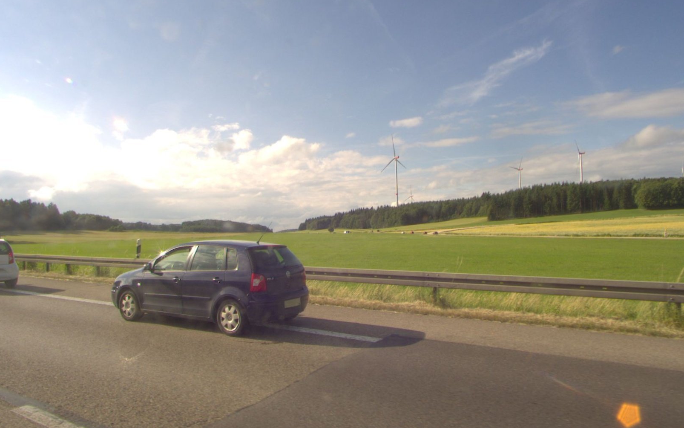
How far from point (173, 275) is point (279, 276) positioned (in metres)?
1.89

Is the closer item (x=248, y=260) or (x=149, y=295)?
(x=248, y=260)

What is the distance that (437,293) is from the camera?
871cm

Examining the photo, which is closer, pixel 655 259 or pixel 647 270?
pixel 647 270

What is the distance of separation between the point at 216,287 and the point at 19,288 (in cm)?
940

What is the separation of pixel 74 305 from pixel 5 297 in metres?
2.53

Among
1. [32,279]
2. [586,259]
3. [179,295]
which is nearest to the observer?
[179,295]

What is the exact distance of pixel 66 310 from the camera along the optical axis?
8.39 m

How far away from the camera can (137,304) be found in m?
7.28

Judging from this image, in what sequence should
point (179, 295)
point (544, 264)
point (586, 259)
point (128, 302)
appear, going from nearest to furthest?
point (179, 295) < point (128, 302) < point (544, 264) < point (586, 259)

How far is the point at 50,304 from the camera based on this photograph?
914 cm

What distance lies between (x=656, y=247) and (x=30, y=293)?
248 ft

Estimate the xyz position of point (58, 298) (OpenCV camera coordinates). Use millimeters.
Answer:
(-7061, 2003, 10052)

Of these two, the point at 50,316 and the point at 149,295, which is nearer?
the point at 149,295

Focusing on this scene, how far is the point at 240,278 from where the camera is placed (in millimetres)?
6240

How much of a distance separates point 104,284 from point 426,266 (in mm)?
32102

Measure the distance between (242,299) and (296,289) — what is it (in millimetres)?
994

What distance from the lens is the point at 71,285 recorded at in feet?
41.2

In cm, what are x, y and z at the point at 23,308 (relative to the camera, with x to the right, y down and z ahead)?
(-675, 192, 852)

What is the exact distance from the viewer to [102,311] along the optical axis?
8322 mm

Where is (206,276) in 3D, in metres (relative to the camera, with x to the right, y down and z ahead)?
(-2.15, 0.94, 6.52)

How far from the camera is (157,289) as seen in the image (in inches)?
277

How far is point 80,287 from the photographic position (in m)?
12.1
